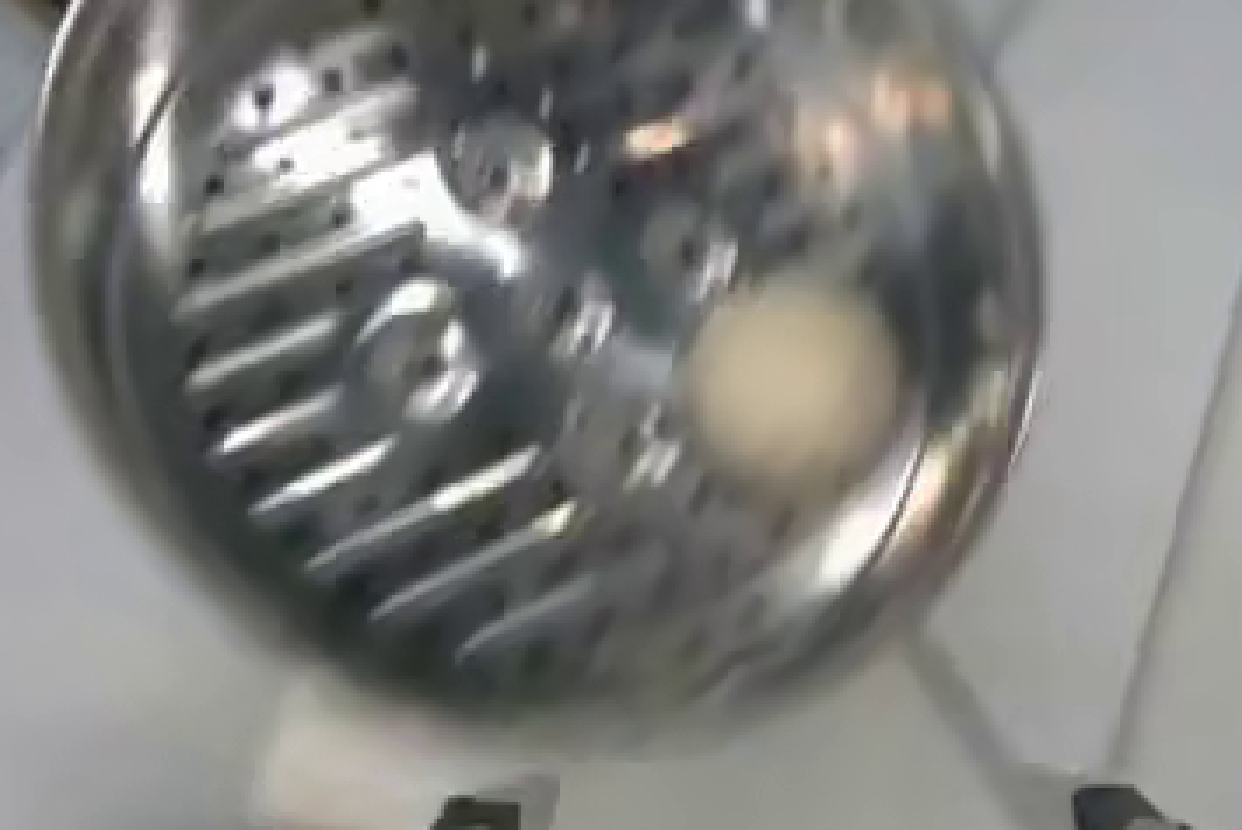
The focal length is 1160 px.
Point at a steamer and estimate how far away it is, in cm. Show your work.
Position in the image: (481, 288)
Edges: (43, 299), (1040, 299)
Size in the image = 1040 - 43 = 997 px
Real size ≈ 30.8 cm
Distance = focal length × real size / size in the image = 1160 × 30.8 / 997 = 35.8 cm
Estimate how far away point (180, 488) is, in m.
0.366
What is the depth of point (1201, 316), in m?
0.661
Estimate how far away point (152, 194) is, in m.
0.362
